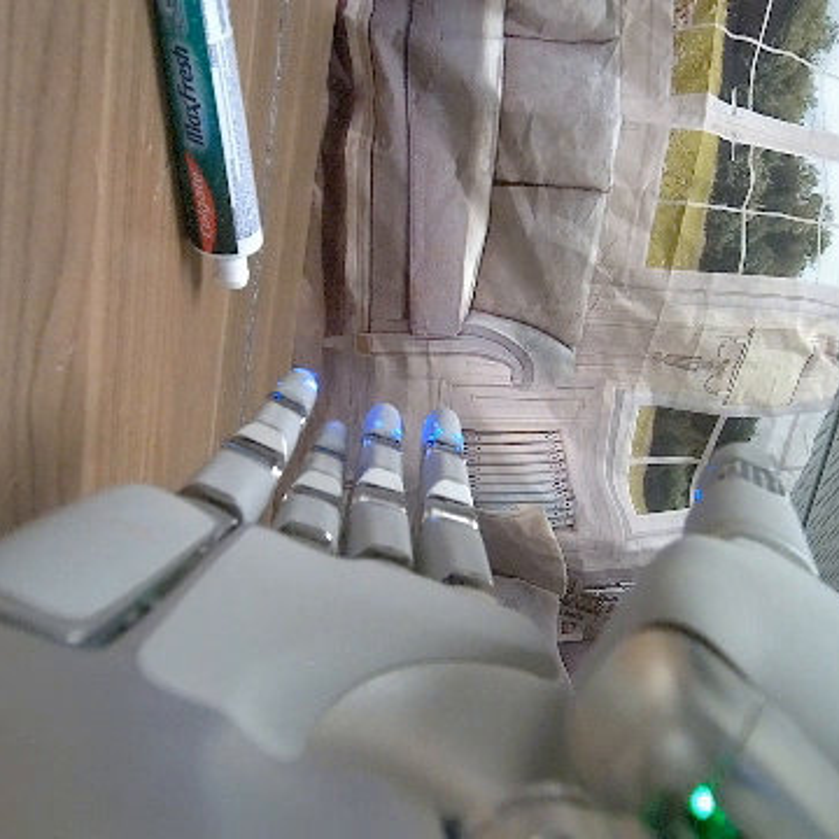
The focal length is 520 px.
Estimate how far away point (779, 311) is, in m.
0.697
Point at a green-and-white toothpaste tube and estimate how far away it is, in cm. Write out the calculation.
Location: (196, 36)
Edge pixels: (178, 147), (244, 137)
Size in pixels = sqrt((244 - 178)**2 + (147 - 137)**2) = 67 px
Physical size ~ 3.0 cm
Depth = focal length * physical size / size in pixels = 520 * 3.0 / 67 = 23.3 cm
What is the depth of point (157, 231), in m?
0.244
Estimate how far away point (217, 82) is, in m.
0.229
